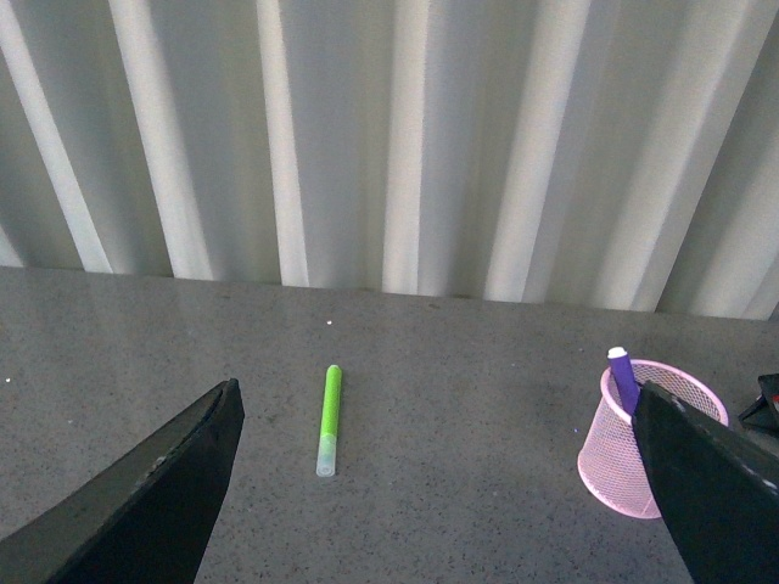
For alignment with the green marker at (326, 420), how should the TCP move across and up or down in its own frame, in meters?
0.068 meters to the left, 0.259 meters down
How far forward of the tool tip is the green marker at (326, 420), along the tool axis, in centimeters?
~26.2 centimeters
